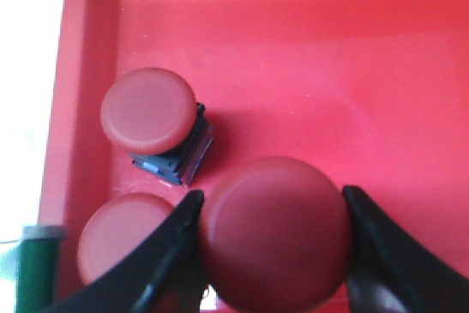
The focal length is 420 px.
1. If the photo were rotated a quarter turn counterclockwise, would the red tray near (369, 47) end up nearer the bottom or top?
Top.
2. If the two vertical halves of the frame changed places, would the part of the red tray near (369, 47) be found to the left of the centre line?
Yes.
